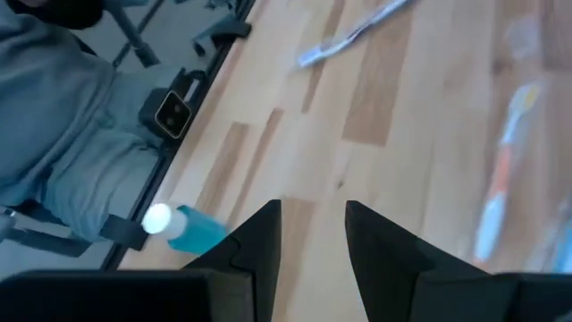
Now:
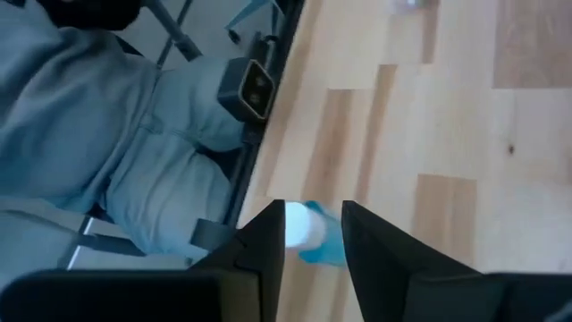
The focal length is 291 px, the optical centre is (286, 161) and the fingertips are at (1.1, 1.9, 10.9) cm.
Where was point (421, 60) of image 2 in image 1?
[301, 110]
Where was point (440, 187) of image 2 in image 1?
[290, 205]
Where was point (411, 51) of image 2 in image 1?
[296, 102]
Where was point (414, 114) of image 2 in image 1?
[287, 149]
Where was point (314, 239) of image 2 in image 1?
[174, 230]
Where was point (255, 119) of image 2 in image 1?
[170, 138]
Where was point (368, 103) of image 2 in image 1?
[258, 136]
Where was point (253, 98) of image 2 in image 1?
[169, 121]
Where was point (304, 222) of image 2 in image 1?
[167, 218]
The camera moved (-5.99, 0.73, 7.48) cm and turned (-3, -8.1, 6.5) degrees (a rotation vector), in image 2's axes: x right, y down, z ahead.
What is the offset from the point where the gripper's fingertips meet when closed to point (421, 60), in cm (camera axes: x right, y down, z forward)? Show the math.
Same point in image 1: (301, 110)
Lens distortion: small
With the camera's turn undone = (301, 110) rotated by (3, 8.1, -6.5) degrees = (336, 89)
Shift in x = 336 - 421 = -85 px
Pixels from centre = 336 - 286 = 50 px
Depth = (focal length * move right - pixels from centre * move ahead) / shift = (291 * (-5.99) - 50 * 7.48) / (-85) = (-1743.09 - 374) / (-85) = -2117.09 / (-85) = 24.9 cm
Right of the camera = (x - centre x) * depth / focal length = (421 - 286) * 24.9 / 291 = 11.6 cm
Down from the camera = (y - centre y) * depth / focal length = (60 - 161) * 24.9 / 291 = -8.6 cm
Offset = (right, down, depth) - fingertips = (11.6, -8.6, 24.9) - (1.1, 1.9, 10.9) = (10.5, -10.5, 14.0) cm
Between the fingers? no
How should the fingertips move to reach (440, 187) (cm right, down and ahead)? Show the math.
Same point in image 1: (290, 205)
Lens distortion: small
With the camera's turn undone = (290, 205) rotated by (3, 8.1, -6.5) degrees = (335, 187)
Shift in x = 335 - 440 = -105 px
Pixels from centre = 335 - 286 = 49 px
Depth = (focal length * move right - pixels from centre * move ahead) / shift = (291 * (-5.99) - 49 * 7.48) / (-105) = (-1743.09 - 366.52) / (-105) = -2109.61 / (-105) = 20.1 cm
Right of the camera = (x - centre x) * depth / focal length = (440 - 286) * 20.1 / 291 = 10.6 cm
Down from the camera = (y - centre y) * depth / focal length = (187 - 161) * 20.1 / 291 = 1.8 cm
Offset = (right, down, depth) - fingertips = (10.6, 1.8, 20.1) - (1.1, 1.9, 10.9) = (9.5, -0.1, 9.2) cm
Between the fingers? no
